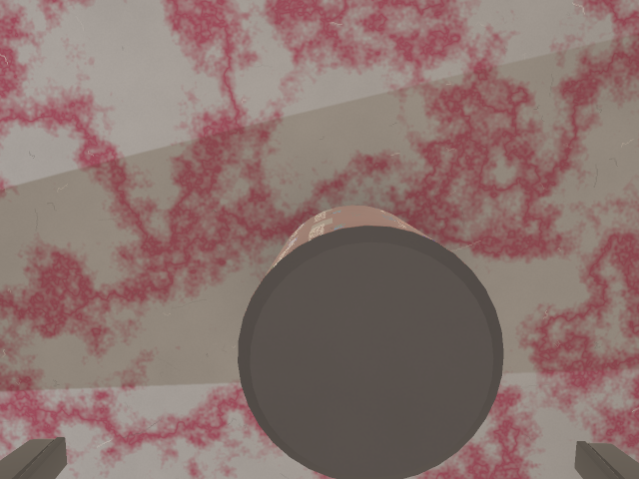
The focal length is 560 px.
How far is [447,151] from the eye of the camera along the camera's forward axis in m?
0.253

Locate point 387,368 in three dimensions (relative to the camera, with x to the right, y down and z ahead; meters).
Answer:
(0.019, 0.035, 0.152)

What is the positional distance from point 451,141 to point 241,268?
0.370 ft

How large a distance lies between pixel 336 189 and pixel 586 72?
0.400 ft

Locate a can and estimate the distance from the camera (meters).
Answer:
(368, 348), 0.151 meters

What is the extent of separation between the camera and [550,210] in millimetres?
255

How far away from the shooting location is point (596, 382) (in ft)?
0.867

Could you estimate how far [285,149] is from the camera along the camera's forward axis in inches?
10.01

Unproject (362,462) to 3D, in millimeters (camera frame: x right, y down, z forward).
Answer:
(12, 62, 155)

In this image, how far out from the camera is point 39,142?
0.256m

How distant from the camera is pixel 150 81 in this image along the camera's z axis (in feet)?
0.826

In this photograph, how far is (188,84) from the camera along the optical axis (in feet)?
0.826

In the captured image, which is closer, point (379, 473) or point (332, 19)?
point (379, 473)

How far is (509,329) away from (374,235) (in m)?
0.142

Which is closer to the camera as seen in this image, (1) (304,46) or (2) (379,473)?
(2) (379,473)

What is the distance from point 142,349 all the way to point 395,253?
165mm

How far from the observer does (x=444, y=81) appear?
249 millimetres

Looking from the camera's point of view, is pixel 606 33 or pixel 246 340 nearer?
pixel 246 340
